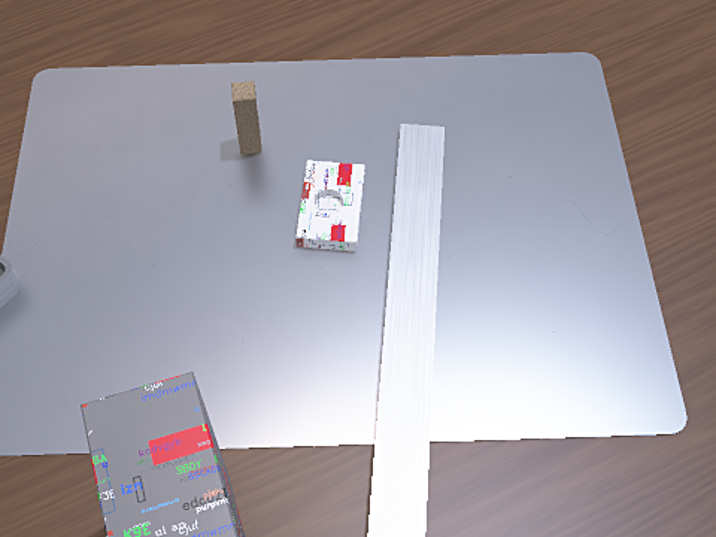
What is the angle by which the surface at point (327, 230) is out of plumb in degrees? 90
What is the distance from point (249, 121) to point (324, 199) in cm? 6.9
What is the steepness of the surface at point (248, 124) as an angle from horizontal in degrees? 90
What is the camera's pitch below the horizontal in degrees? 60
